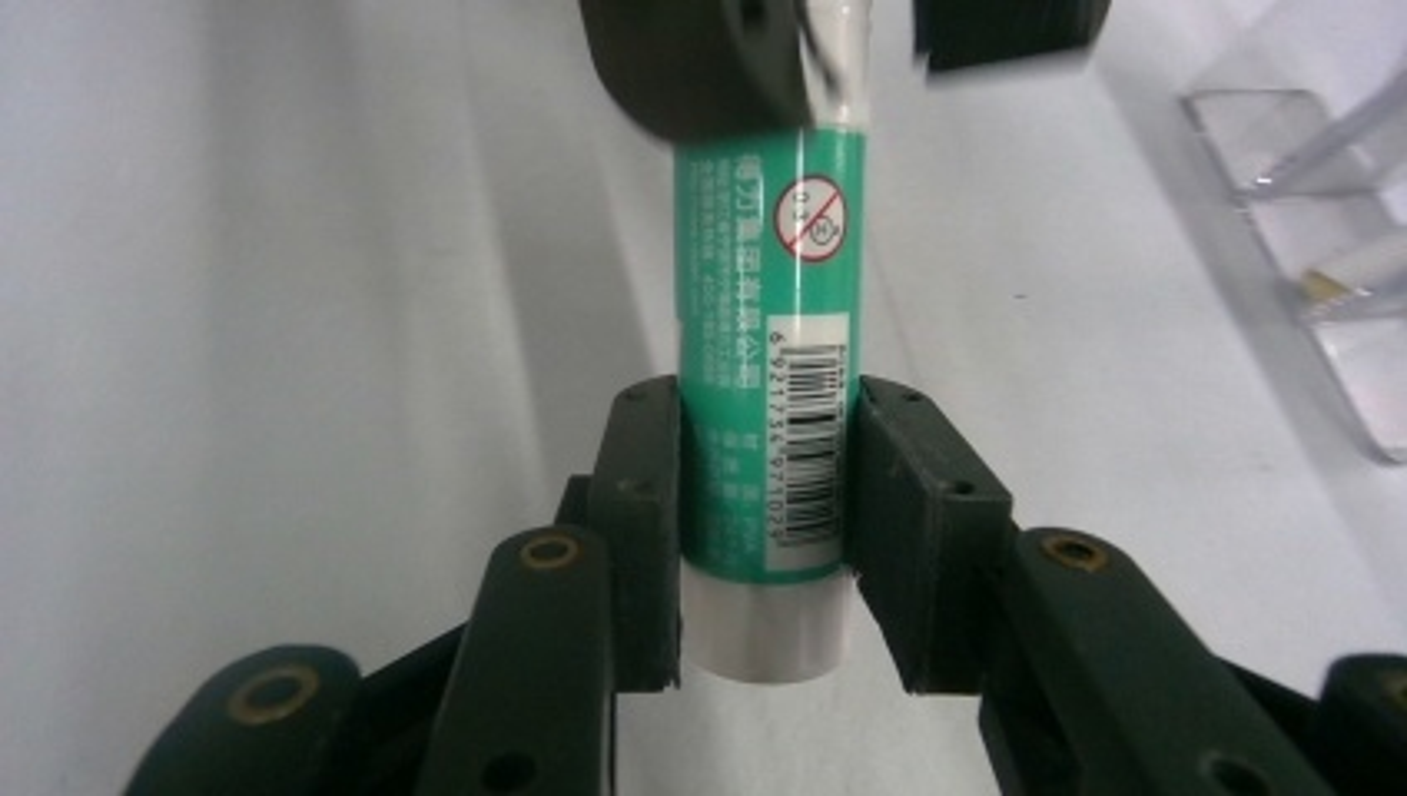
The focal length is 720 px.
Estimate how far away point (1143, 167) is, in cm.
21.3
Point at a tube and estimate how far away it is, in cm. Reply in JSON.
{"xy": [768, 190], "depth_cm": 7.6}
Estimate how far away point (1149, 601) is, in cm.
5.8
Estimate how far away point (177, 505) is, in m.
0.128
